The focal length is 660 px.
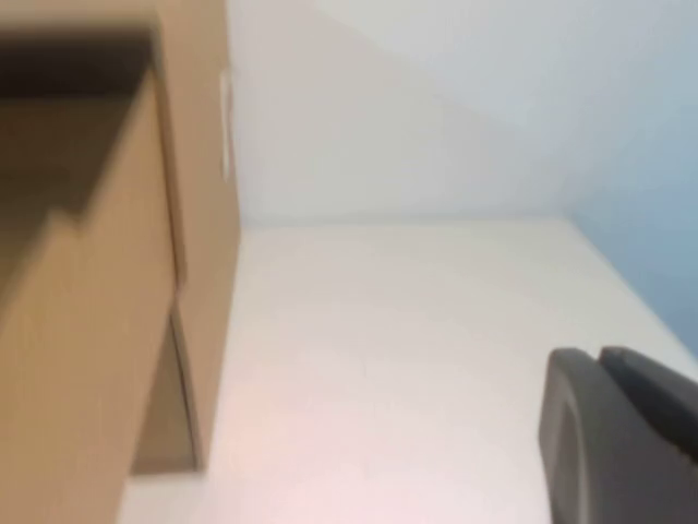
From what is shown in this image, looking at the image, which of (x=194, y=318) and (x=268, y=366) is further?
(x=268, y=366)

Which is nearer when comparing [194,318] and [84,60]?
[84,60]

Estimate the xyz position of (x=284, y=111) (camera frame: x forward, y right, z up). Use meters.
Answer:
(0.665, -0.056, 0.159)

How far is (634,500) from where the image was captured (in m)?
0.062

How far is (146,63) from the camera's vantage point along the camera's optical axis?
295 millimetres

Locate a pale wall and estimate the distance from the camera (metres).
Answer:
(436, 109), 0.671 metres

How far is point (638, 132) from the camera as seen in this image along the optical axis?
2.262 ft

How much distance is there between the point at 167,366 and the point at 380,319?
0.231 metres

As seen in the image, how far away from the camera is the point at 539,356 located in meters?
0.507

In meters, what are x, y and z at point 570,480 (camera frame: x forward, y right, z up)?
(0.101, 0.035, -0.032)

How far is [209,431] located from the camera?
1.420 feet

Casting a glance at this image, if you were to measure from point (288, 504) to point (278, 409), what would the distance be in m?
0.084

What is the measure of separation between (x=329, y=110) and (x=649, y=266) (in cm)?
41.5

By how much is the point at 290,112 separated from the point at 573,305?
1.075 feet

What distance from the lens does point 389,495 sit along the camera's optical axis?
394 mm

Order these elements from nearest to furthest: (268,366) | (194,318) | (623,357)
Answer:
1. (623,357)
2. (194,318)
3. (268,366)

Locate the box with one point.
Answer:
(121,274)

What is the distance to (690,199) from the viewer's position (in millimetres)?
729

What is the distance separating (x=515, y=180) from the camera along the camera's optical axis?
0.717 meters
